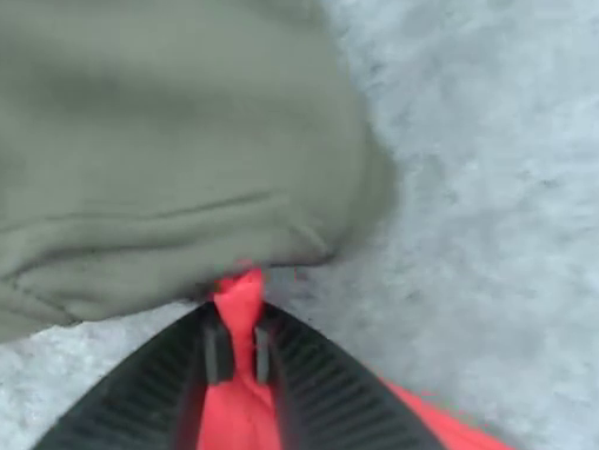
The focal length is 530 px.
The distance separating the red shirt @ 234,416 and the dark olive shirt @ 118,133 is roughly 75 mm.
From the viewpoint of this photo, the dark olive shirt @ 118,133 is 120 mm away.
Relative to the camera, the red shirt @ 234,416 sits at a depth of 135 mm.
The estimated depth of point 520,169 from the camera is 161 mm.
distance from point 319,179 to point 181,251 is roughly 40 mm
